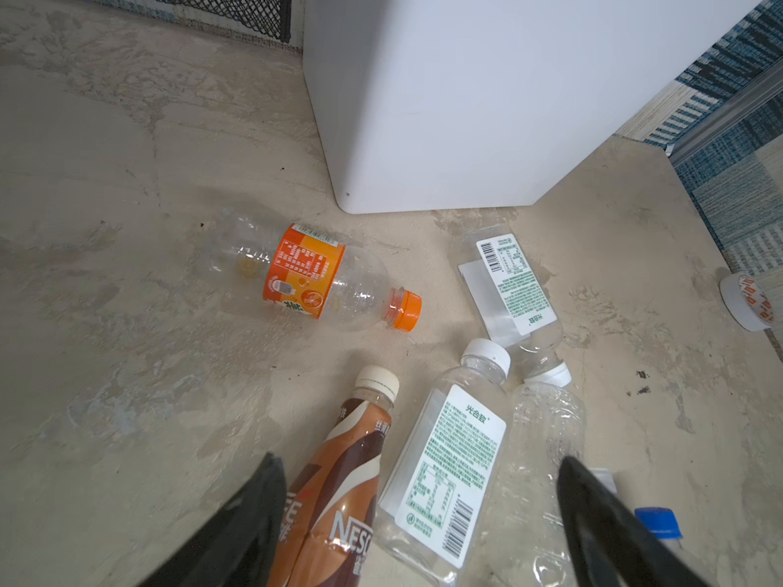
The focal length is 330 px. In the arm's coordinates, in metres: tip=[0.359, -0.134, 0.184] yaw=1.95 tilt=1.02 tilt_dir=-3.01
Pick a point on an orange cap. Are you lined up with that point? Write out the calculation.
Orange cap: at (408, 312)
Going straight down, the gripper lands at: (342, 476)
Offset right in the image ≈ 0.041 m
Offset up in the image ≈ 0.104 m
Image right, in the arm's axes = (cos(yaw), sin(yaw)) = (cos(1.95), sin(1.95)) = (-0.370, 0.929)
Image up, in the arm's axes = (-sin(yaw), cos(yaw)) = (-0.929, -0.370)
Move = offset right × image right + offset up × image up = 0.041 × (-0.370, 0.929) + 0.104 × (-0.929, -0.370) = (-0.112, 0.000) m
Target = tip + move = (0.359, -0.134) + (-0.112, 0.000) = (0.247, -0.134) m
Length of the move = √((-0.112)² + 0.000²) = 0.112 m
Lined up (within 0.02 m)? 0.112 ≥ 0.02, so no
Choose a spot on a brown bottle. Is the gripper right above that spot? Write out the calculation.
Brown bottle: at (324, 539)
Going straight down, the gripper lands at: (342, 476)
Offset right in the image ≈ -0.007 m
Offset up in the image ≈ -0.026 m
Image right, in the arm's axes = (cos(yaw), sin(yaw)) = (cos(1.95), sin(1.95)) = (-0.370, 0.929)
Image up, in the arm's axes = (-sin(yaw), cos(yaw)) = (-0.929, -0.370)
Move = offset right × image right + offset up × image up = -0.007 × (-0.370, 0.929) + (-0.026) × (-0.929, -0.370) = (0.027, 0.003) m
Target = tip + move = (0.359, -0.134) + (0.027, 0.003) = (0.386, -0.131) m
Length of the move = √(0.027² + 0.003²) = 0.027 m
Lined up (within 0.02 m)? 0.027 ≥ 0.02, so no
